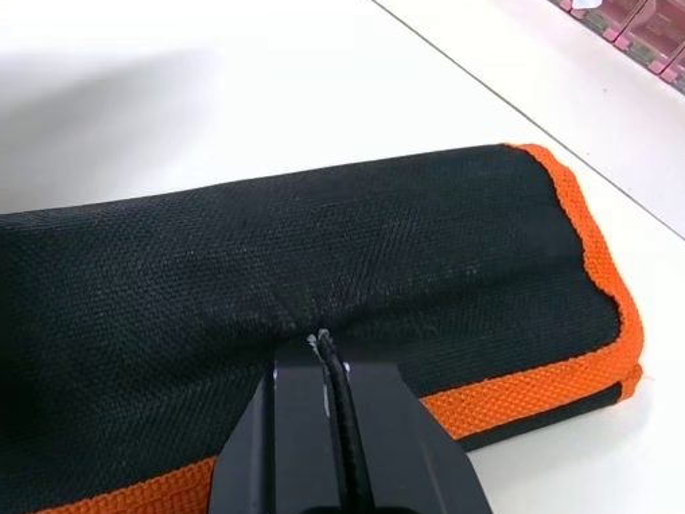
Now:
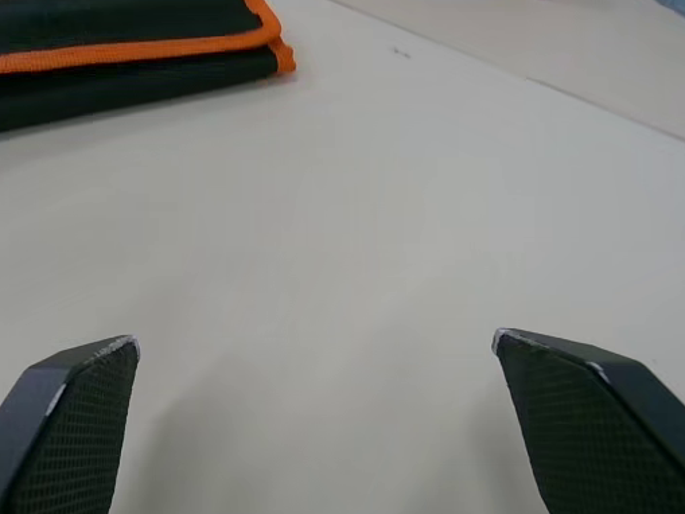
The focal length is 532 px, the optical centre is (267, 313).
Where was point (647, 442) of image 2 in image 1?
on the gripper
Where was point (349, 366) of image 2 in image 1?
out of view
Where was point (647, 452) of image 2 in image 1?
on the gripper
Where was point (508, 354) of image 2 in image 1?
on the gripper
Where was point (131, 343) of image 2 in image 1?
out of view
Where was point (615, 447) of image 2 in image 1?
on the gripper
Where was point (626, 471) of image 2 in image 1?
on the gripper
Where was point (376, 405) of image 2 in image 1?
out of view
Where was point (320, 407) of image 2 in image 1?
out of view
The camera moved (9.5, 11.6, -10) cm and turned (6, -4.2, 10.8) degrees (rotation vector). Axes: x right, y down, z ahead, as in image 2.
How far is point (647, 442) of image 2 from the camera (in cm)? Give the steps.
In image 1: it moves with the camera, so can't triangulate
Depth ≈ 6.1 cm
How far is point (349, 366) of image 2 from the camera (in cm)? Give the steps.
In image 1: out of view, so can't triangulate
Depth ≈ 12.2 cm
